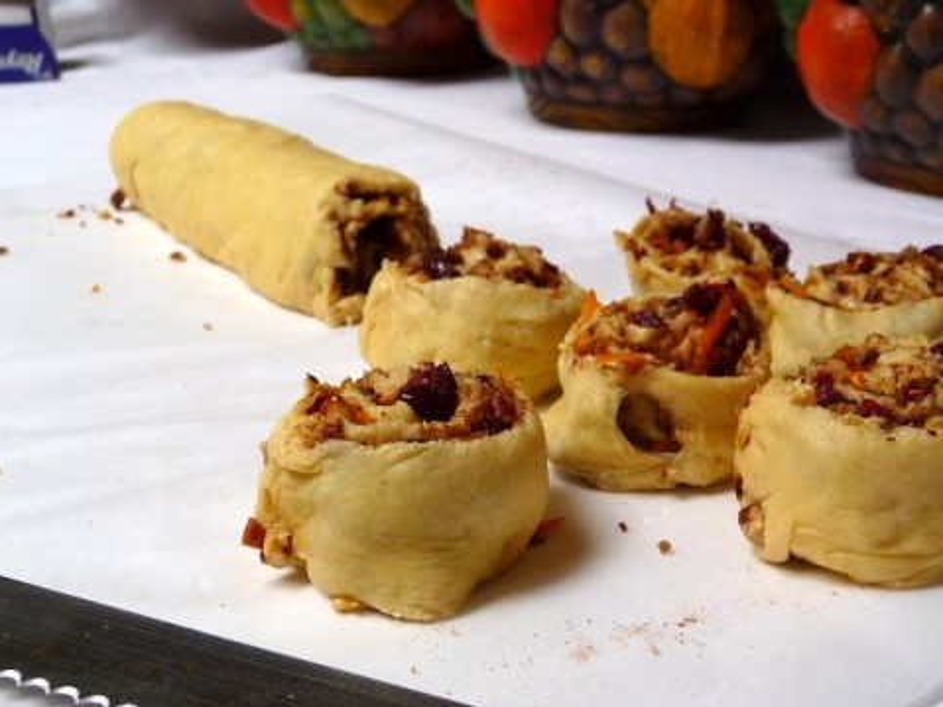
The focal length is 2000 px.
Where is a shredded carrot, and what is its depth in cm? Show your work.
Position in the image: (713, 333)
Edges: (695, 371), (731, 294)
Size in the image = sqrt((731 - 695)^2 + (371 - 294)^2) = 85 px
True size: about 2.0 cm
Distance from the camera = focal length * true size / size in the image = 2000 * 2.0 / 85 = 47.1 cm
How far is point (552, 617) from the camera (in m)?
0.43
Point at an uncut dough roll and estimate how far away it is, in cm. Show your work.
Position in the image: (270, 203)
Edges: (113, 136), (408, 255)
Size in the image = sqrt((408 - 113)^2 + (255 - 136)^2) = 318 px
True size: about 9.6 cm
Distance from the camera = focal length * true size / size in the image = 2000 * 9.6 / 318 = 60.4 cm
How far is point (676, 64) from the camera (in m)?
0.68
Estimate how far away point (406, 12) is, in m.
0.80
